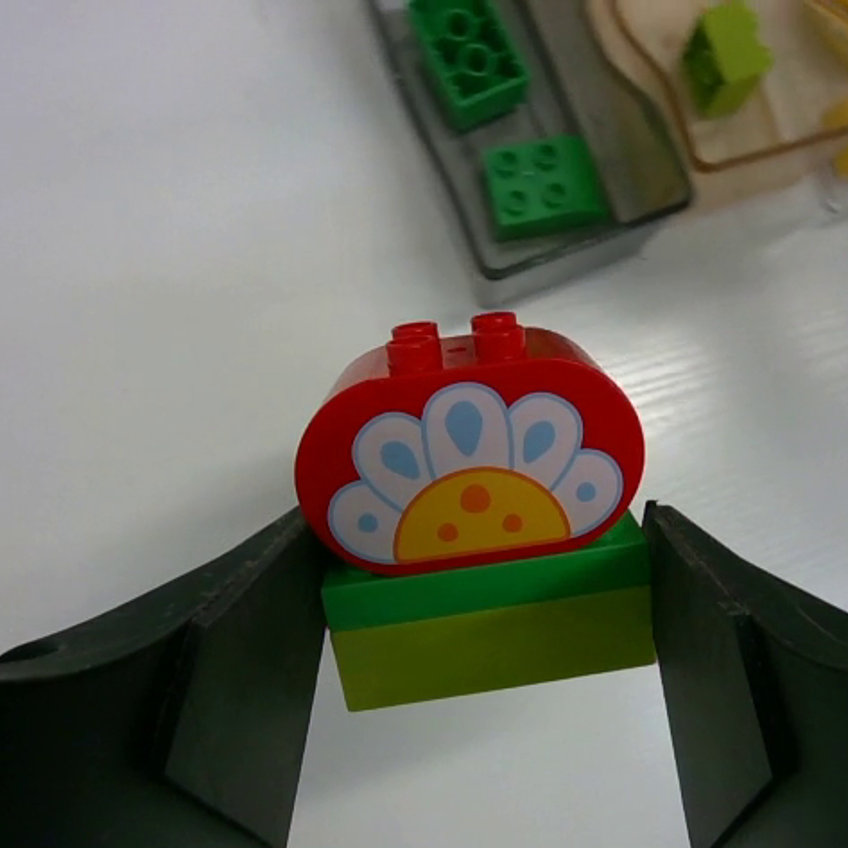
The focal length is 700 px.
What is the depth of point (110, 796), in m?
0.067
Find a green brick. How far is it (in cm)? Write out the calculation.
Pixel: (545, 189)
Opposite edges: (490, 198), (597, 176)
Size in pixels = √((597 − 490)² + (198 − 176)²) = 109 px
True size ≈ 4.6 cm
Distance = focal length × true size / size in pixels = 700 × 4.6 / 109 = 29.5 cm
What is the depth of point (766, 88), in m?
0.312
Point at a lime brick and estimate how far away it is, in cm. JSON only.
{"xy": [549, 640], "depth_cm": 13.8}
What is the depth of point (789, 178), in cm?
29.8
